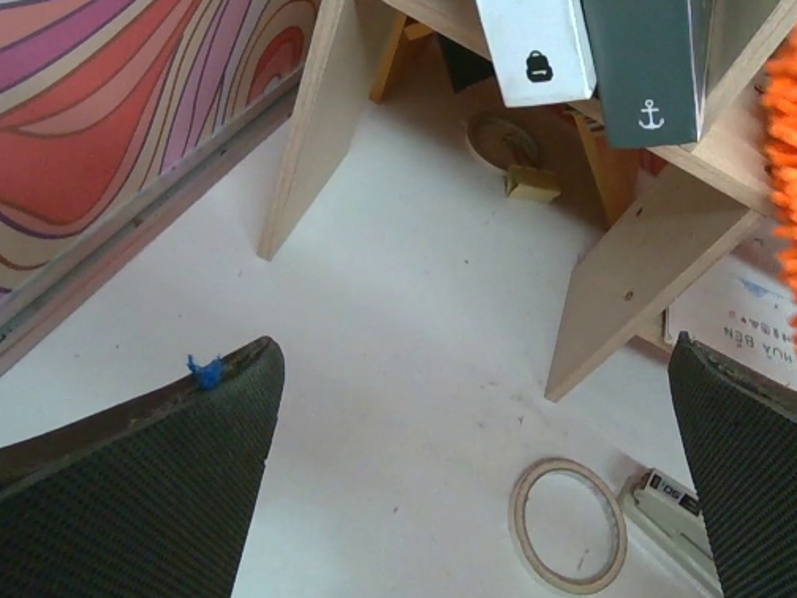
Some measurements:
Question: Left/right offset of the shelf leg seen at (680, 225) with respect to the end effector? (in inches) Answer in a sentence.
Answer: The TCP must translate sideways to align with the shelf leg seen at (680, 225), by 5 in right.

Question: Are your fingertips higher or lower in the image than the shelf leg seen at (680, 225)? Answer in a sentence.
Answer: The fingertips are lower in the image.

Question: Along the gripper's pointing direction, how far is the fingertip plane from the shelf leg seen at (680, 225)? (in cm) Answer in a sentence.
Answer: Along where the gripper points, the separation between its tips and the shelf leg seen at (680, 225) is 22 cm.

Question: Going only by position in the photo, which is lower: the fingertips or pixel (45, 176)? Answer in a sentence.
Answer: In the photo, the fingertips appear lower than pixel (45, 176).

